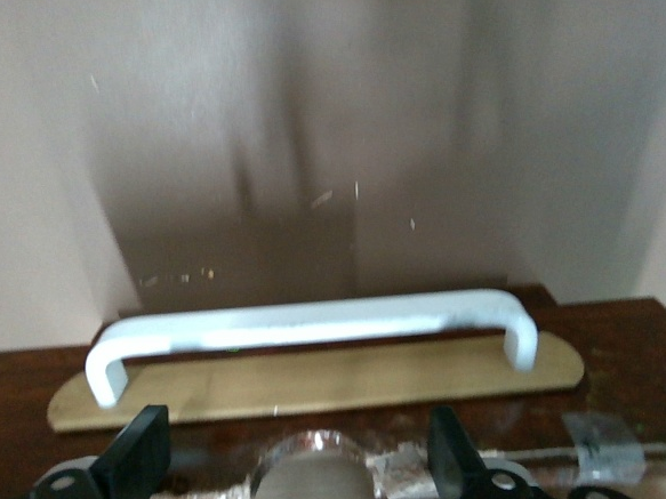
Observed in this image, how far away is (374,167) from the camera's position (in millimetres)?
284

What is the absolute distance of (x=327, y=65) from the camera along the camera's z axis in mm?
251

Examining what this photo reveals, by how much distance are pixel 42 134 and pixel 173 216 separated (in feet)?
0.291

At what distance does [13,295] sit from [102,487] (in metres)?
0.278

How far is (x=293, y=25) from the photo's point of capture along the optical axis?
239mm

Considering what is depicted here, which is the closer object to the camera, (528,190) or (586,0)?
(586,0)

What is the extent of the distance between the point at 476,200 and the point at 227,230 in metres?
0.171

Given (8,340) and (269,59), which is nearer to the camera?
(269,59)

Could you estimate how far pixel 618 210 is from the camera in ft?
1.016

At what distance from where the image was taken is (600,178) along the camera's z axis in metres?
0.296

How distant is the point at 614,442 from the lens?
18.4cm

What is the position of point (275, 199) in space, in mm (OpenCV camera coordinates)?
(-38, -33, 293)

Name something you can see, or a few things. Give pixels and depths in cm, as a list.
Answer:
- handle (312, 327): 19.3 cm

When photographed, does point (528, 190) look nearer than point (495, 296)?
No

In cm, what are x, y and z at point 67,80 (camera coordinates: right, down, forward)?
(-15.0, -9.6, 24.7)

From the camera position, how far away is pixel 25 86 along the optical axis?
0.248 meters

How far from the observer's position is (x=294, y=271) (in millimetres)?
323

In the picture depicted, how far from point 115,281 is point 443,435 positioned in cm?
27.3
